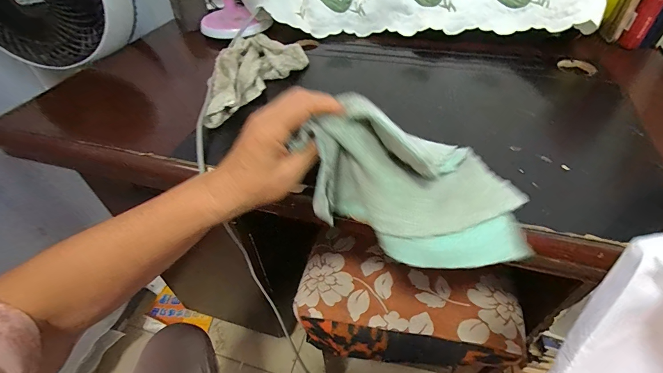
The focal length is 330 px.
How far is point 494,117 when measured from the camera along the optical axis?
0.59m

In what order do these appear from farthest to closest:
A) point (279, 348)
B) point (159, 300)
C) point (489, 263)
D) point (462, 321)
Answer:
point (159, 300) → point (279, 348) → point (462, 321) → point (489, 263)

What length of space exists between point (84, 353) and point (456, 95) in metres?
1.03

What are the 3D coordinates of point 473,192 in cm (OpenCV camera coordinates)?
(13.7, 0.6, 31.9)

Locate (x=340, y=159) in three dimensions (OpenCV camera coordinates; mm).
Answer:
(9, -25, 306)

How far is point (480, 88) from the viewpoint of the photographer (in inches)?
23.10

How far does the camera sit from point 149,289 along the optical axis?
3.479 ft

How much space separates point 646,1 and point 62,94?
0.96 metres

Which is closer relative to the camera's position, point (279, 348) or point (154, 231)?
point (154, 231)

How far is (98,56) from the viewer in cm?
61.9

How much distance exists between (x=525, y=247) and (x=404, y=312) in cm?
28.9

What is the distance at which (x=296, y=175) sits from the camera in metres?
0.29

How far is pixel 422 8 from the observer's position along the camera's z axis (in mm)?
577

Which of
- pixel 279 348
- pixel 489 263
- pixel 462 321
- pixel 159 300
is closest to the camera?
pixel 489 263

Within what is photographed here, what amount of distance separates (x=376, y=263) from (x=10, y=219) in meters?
0.71

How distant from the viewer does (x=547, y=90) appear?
1.834 ft

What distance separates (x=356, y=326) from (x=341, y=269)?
0.333 ft

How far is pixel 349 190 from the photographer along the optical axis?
1.072 feet

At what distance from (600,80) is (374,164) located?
0.52 metres

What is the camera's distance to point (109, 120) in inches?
25.34

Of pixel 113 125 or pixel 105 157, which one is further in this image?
pixel 113 125

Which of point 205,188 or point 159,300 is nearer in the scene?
point 205,188

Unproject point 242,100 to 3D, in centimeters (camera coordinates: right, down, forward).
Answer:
(-12.2, -11.8, 45.3)
